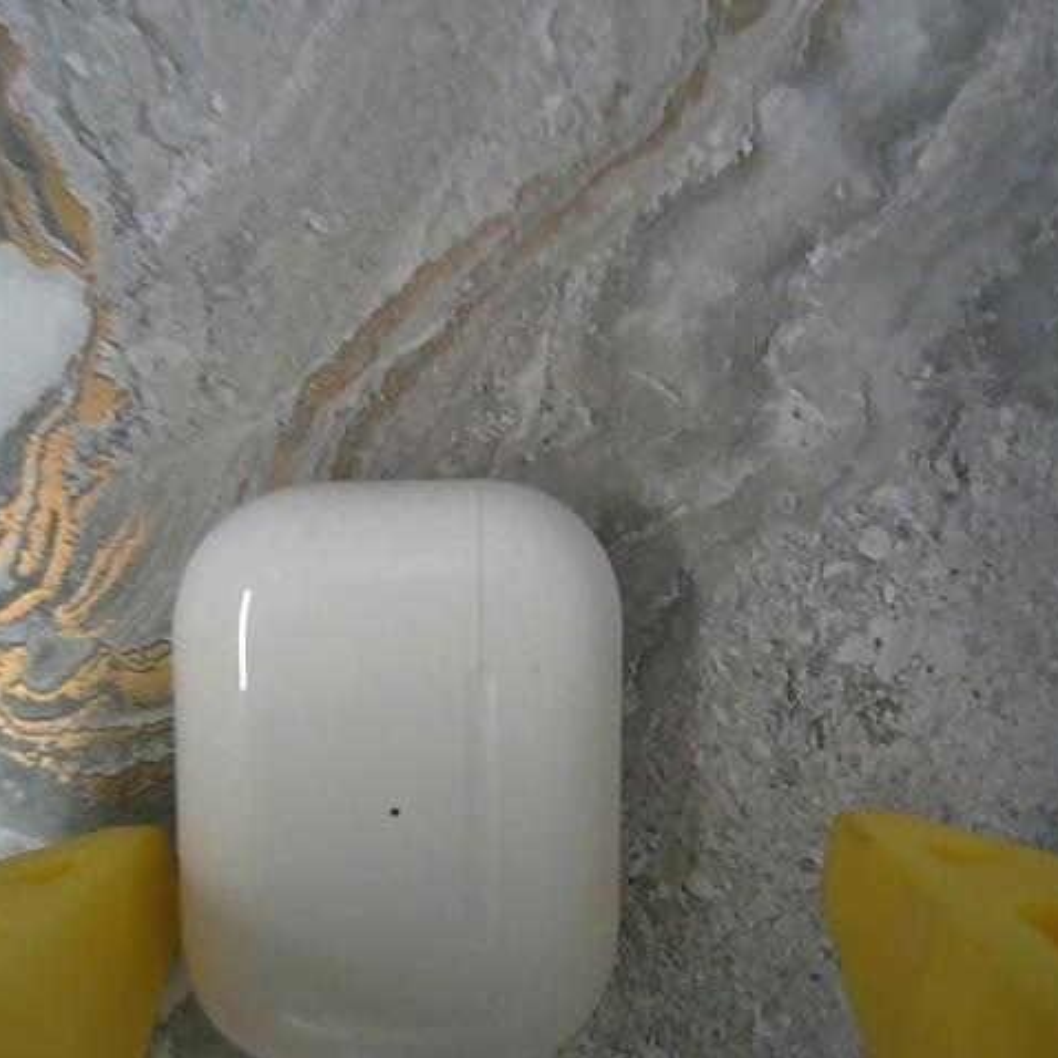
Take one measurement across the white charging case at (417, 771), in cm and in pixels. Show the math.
Real span ≈ 4.3 cm
Opposite edges: (178, 771), (618, 771)
Span in pixels = 618 − 178 = 440 px
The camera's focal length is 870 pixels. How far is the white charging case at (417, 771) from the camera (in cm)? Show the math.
Depth = focal length × real span / span in pixels = 870 × 4.3 / 440 = 8.5 cm
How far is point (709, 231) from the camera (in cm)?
9.9
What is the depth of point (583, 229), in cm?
9.8
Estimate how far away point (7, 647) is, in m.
0.096
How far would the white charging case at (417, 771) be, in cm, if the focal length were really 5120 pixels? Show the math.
Depth = focal length × real span / span in pixels = 5120 × 4.3 / 440 = 50.0 cm
